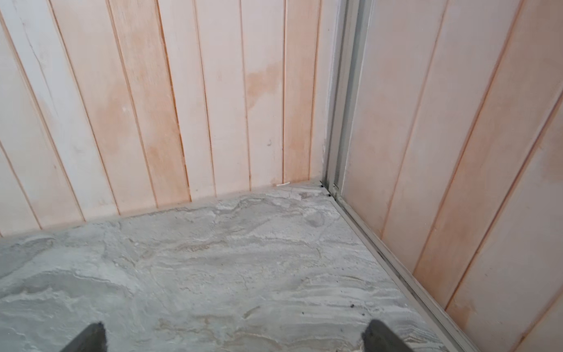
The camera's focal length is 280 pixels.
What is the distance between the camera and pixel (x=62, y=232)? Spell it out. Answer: Forty centimetres
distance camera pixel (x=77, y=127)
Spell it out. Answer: Thirty-nine centimetres
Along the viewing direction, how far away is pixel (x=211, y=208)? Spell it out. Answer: Forty-seven centimetres
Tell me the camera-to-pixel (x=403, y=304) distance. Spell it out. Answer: Thirty-four centimetres
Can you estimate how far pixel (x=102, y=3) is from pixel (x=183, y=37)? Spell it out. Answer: Eleven centimetres
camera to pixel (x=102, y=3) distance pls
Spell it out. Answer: Thirty-four centimetres
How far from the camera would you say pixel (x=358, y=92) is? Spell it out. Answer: Forty-eight centimetres
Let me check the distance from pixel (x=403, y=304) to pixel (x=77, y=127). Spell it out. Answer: Fifty-one centimetres
